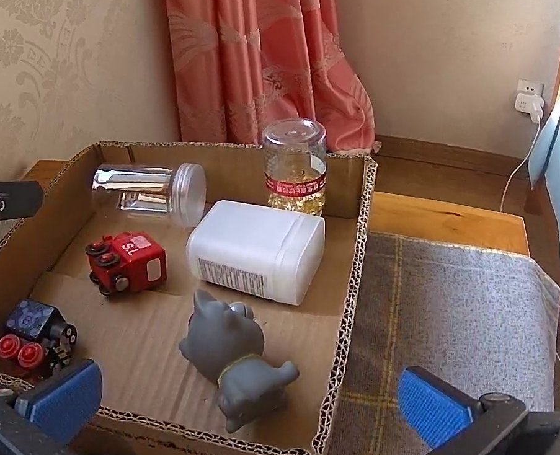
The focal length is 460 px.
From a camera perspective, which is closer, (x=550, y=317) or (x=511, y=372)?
(x=511, y=372)

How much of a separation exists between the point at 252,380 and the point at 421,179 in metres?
1.269

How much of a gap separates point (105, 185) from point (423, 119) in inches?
47.76

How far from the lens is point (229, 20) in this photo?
776 millimetres

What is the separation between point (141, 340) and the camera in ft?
0.968

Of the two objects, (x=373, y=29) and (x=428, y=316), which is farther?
(x=373, y=29)

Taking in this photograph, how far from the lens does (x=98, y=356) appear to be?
285mm

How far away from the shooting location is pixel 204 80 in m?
0.856

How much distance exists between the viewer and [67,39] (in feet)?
1.840

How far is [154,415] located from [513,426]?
0.758ft

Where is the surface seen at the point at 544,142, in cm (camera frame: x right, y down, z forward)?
(72.3, -24.0, 109.9)

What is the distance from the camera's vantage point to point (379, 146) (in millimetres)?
1348

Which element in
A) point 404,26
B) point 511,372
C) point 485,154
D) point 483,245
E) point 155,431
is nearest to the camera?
point 155,431

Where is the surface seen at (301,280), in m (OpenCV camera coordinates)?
(0.015, 0.035, 0.306)

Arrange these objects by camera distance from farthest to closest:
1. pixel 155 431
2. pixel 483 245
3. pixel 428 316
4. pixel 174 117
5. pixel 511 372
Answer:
pixel 174 117
pixel 483 245
pixel 428 316
pixel 511 372
pixel 155 431

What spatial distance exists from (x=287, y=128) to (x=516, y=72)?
3.930 ft

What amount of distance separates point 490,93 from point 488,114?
0.236 feet

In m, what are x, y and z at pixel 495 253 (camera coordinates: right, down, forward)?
(0.188, 0.020, 0.371)

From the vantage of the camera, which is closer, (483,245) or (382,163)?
(483,245)

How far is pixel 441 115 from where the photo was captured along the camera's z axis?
4.460ft

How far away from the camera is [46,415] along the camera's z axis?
0.290 ft

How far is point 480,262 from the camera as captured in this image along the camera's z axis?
36.5 centimetres

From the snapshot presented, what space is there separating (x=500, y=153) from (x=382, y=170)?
408mm
